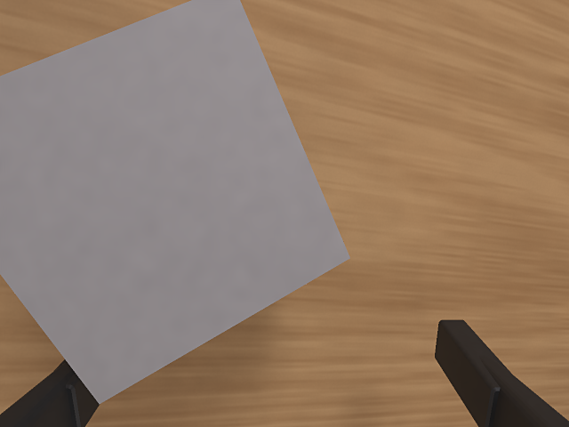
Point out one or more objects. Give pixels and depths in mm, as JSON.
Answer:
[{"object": "block", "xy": [155, 192], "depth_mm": 64}]

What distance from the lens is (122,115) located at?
2.38 inches

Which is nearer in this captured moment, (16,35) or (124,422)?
(16,35)

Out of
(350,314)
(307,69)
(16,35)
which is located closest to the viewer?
(16,35)

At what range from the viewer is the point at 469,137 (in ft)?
0.48

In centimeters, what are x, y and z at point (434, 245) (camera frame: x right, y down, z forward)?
(6.2, 1.3, 15.2)

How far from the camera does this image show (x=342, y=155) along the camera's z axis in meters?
0.13

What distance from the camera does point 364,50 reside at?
0.13 m

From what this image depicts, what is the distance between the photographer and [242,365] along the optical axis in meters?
0.14

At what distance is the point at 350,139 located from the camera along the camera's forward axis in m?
0.13

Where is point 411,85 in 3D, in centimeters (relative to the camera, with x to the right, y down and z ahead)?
(4.7, -4.8, 13.6)

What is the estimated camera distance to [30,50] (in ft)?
0.33

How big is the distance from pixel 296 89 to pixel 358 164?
35 millimetres

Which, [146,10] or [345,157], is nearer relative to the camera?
[146,10]

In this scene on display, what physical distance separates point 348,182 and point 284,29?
5.7 cm

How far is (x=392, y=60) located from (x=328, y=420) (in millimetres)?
145

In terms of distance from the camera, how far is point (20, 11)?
0.10 m
